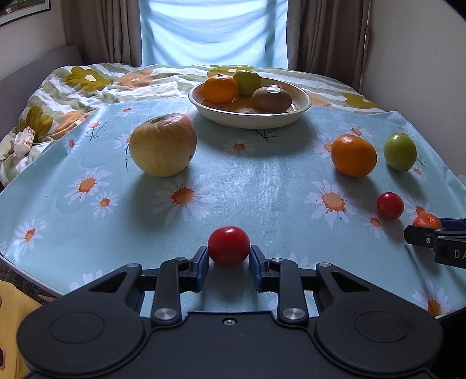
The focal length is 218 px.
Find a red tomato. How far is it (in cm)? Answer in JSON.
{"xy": [229, 245], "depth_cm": 13.8}
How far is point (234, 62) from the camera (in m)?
1.391
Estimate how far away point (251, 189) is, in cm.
21.9
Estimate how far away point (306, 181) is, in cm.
22.8
